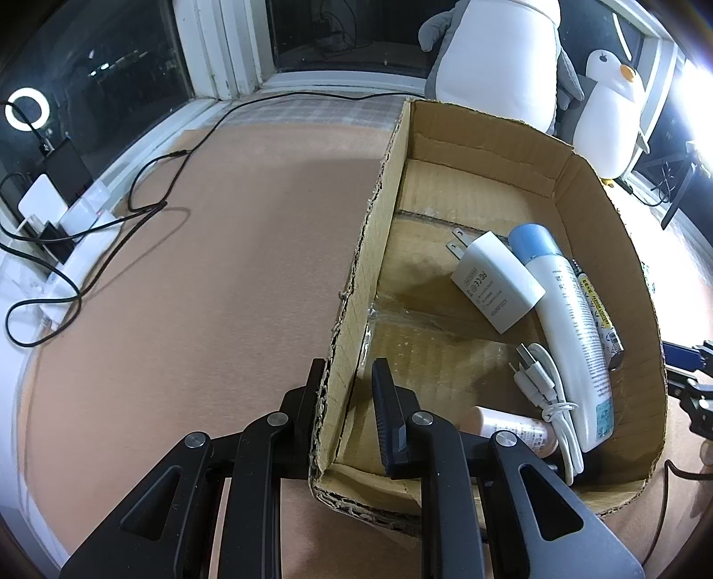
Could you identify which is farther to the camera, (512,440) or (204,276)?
(204,276)

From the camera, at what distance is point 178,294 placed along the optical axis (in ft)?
0.53

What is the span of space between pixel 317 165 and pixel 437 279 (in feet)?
0.50

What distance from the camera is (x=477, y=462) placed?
0.06 metres

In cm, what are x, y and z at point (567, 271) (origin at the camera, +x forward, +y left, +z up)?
(12.5, -12.8, 1.4)

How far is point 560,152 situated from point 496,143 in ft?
0.21

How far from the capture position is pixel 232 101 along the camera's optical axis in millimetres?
350

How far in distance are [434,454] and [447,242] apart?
0.14 m

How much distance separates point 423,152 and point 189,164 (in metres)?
0.25

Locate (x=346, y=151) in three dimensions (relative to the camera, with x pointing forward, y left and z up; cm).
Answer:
(23.9, 0.6, 14.0)

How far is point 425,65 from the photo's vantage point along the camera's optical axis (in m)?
0.32

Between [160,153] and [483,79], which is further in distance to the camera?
[160,153]

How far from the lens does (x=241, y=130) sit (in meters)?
0.28

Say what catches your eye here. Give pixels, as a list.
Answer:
- cardboard box (579, 178)

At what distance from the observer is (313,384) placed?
0.09 meters

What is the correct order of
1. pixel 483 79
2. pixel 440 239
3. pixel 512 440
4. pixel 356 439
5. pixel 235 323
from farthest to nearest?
pixel 483 79 → pixel 440 239 → pixel 235 323 → pixel 356 439 → pixel 512 440

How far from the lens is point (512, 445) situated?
0.198 feet

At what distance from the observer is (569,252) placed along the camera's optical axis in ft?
0.56
